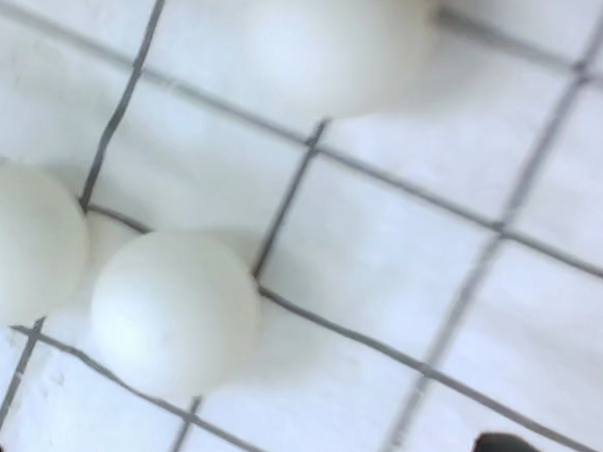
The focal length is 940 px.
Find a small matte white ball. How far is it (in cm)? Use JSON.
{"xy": [3, 228], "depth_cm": 22.2}
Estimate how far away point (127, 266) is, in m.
0.22
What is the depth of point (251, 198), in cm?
23.4
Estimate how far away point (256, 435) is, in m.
0.24
